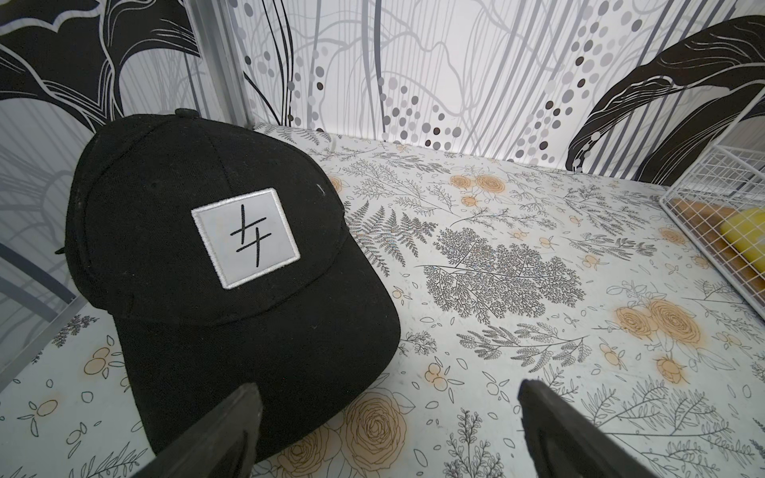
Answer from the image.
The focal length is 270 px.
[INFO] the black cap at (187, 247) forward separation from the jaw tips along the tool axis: 77 mm
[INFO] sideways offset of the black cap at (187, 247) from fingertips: left 118 mm
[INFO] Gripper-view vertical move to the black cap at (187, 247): up
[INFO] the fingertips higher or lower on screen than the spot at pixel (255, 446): higher
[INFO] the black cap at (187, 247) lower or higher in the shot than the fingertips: higher
